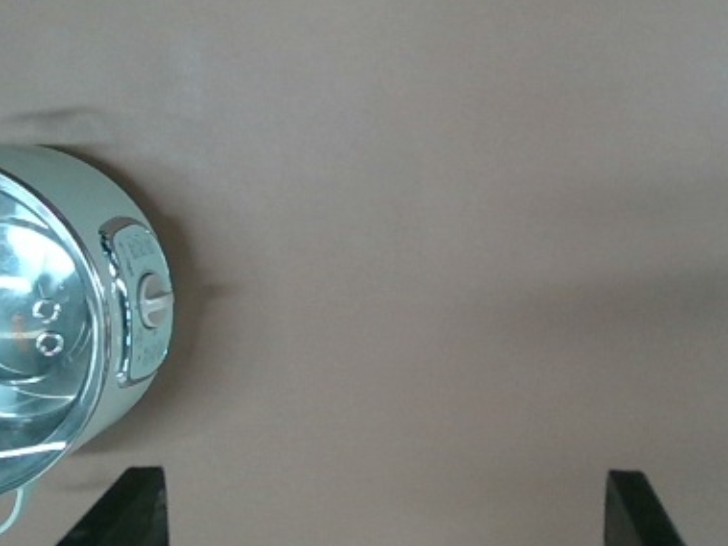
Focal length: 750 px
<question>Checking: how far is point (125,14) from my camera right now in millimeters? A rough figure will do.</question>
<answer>roughly 615 mm</answer>
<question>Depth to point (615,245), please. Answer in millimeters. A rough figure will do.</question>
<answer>roughly 605 mm</answer>
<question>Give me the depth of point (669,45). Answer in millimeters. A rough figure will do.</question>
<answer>roughly 575 mm</answer>
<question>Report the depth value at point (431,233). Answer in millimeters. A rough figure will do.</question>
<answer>roughly 619 mm</answer>
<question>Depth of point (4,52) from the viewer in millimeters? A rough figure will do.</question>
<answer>roughly 630 mm</answer>
